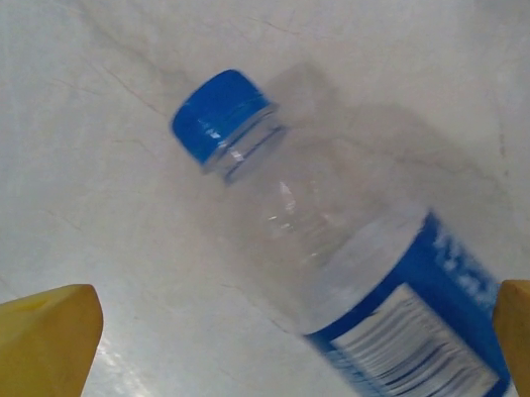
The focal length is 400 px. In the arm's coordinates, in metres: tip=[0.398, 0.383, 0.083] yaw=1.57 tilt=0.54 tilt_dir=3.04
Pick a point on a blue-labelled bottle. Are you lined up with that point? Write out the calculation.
Blue-labelled bottle: pixel (422, 303)
Where the gripper would land: (286, 258)
Offset right in the image ≈ 0.034 m
Offset up in the image ≈ -0.003 m
Image right, in the arm's axes = (cos(yaw), sin(yaw)) = (cos(1.57), sin(1.57)) = (0.001, 1.000)
Image up, in the arm's axes = (-sin(yaw), cos(yaw)) = (-1.000, 0.001)
Move = offset right · image right + offset up · image up = 0.034 · (0.001, 1.000) + (-0.003) · (-1.000, 0.001) = (0.003, 0.034) m
Target = tip + move = (0.398, 0.383) + (0.003, 0.034) = (0.401, 0.417) m
Distance to move = √(0.003² + 0.034²) = 0.034 m
Lined up (within 0.02 m)? 0.034 ≥ 0.02, so no
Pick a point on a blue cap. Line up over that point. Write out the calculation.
Blue cap: pixel (218, 108)
Where the gripper would land: (286, 258)
Offset right in the image ≈ -0.022 m
Offset up in the image ≈ 0.051 m
Image right, in the arm's axes = (cos(yaw), sin(yaw)) = (cos(1.57), sin(1.57)) = (0.001, 1.000)
Image up, in the arm's axes = (-sin(yaw), cos(yaw)) = (-1.000, 0.001)
Move = offset right · image right + offset up · image up = -0.022 · (0.001, 1.000) + 0.051 · (-1.000, 0.001) = (-0.051, -0.022) m
Target = tip + move = (0.398, 0.383) + (-0.051, -0.022) = (0.347, 0.361) m
Distance to move = √((-0.051)² + (-0.022)²) = 0.056 m
Already lined up (within 0.02 m)? 0.056 ≥ 0.02, so no
